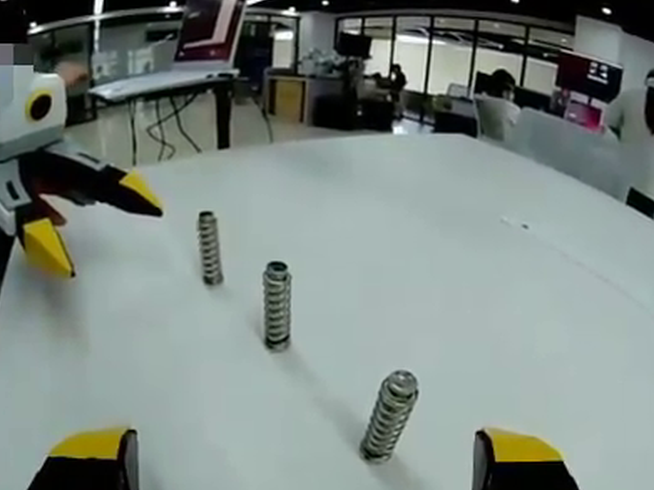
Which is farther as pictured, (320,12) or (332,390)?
(320,12)

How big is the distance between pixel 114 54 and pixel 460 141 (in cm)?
587.5

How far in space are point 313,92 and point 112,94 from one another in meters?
4.422

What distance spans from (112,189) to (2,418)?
0.192m

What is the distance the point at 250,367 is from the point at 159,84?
555mm

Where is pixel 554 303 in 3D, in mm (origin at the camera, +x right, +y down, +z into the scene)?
(219, 49, 286)

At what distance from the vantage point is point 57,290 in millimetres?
246

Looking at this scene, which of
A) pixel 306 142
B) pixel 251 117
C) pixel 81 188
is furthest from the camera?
pixel 251 117

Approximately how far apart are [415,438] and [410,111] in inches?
221.44

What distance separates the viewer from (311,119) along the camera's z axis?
15.266ft

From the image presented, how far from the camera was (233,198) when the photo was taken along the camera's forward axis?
44.2cm

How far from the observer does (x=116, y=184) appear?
242 mm

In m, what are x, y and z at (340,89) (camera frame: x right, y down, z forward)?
(0.216, -2.125, 4.519)

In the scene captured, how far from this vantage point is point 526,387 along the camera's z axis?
195 millimetres

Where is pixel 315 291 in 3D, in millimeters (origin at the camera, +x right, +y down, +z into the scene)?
(-9, 36, 274)

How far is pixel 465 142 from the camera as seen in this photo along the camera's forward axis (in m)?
0.991

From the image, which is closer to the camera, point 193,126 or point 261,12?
point 193,126

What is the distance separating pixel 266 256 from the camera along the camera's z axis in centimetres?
31.8

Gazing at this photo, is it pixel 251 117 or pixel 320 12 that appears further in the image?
pixel 320 12

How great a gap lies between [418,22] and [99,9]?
208.31 inches

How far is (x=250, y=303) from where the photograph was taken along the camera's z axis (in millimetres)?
256

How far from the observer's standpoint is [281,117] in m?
4.891

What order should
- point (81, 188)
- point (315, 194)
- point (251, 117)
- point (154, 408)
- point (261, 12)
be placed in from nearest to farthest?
point (154, 408)
point (81, 188)
point (315, 194)
point (251, 117)
point (261, 12)
